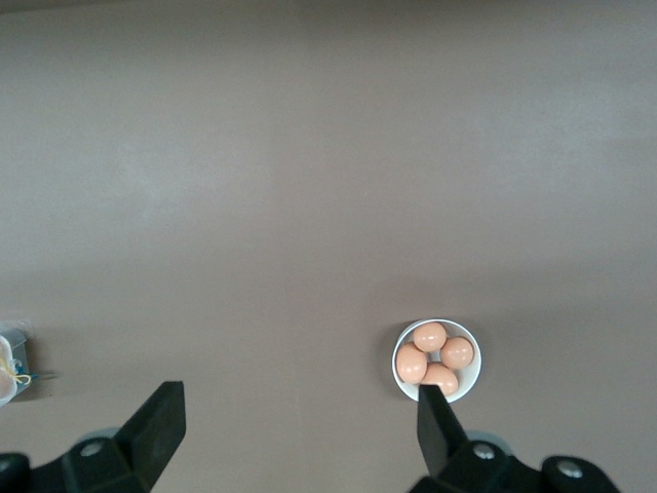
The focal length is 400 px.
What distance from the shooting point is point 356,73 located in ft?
1.743

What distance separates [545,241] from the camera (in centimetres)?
55.3

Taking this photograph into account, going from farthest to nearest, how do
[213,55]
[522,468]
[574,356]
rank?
1. [574,356]
2. [213,55]
3. [522,468]

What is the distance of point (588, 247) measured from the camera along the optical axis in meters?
0.554

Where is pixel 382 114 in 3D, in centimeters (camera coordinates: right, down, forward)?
(7.0, -18.1, 53.7)

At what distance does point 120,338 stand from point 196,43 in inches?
16.79

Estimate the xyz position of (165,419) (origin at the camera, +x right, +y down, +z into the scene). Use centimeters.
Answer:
(-5.5, 5.7, 13.2)

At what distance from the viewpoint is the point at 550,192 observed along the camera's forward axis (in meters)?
0.546

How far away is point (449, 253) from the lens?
0.556 m

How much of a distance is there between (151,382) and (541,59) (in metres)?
0.710

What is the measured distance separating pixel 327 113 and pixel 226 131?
14.1cm

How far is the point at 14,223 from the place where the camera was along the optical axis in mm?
556

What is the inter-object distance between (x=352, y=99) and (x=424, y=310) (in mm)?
309

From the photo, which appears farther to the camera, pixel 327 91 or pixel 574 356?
pixel 574 356

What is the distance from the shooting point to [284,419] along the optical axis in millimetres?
582

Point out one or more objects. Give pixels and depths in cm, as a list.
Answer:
- box (8, 354): 54.4 cm

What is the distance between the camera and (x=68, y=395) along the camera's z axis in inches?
22.92

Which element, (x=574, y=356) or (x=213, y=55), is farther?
(x=574, y=356)
